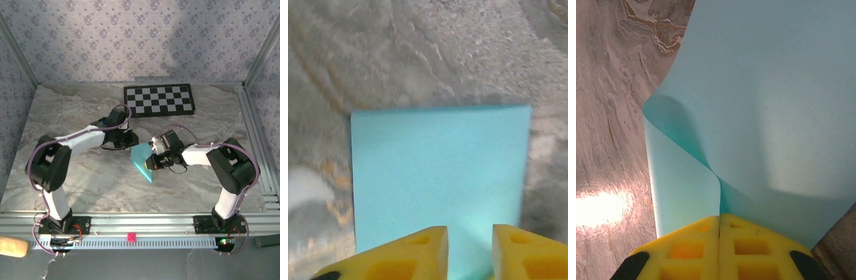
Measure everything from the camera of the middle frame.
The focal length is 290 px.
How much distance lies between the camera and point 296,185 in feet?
0.398

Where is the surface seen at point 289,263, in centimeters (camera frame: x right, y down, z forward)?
(-5.6, 5.0, 12.7)

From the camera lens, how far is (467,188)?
159 mm

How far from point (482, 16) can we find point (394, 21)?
4.5 cm

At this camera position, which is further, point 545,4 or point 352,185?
point 545,4

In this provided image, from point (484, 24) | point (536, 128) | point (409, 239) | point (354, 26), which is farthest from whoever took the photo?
point (536, 128)

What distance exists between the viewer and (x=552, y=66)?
16.7cm

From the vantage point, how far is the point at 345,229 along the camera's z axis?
134 mm

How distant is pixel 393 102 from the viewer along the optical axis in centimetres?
13.0

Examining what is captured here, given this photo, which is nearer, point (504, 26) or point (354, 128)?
point (354, 128)

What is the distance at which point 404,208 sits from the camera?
5.71 inches

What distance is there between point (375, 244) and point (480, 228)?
0.205 ft

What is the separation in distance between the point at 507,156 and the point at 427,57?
0.244 feet

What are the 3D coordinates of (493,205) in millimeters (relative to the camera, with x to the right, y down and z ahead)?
(38, 38, 170)

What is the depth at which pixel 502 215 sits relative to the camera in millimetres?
176

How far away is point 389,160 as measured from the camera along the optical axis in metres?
0.136

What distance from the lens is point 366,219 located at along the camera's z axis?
13.8 cm

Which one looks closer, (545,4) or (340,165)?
(340,165)

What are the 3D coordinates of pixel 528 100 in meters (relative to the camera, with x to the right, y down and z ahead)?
(0.059, -0.023, 0.165)

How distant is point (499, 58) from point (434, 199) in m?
0.081

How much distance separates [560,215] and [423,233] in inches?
6.08

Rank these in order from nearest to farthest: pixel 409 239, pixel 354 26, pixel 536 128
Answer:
1. pixel 409 239
2. pixel 354 26
3. pixel 536 128
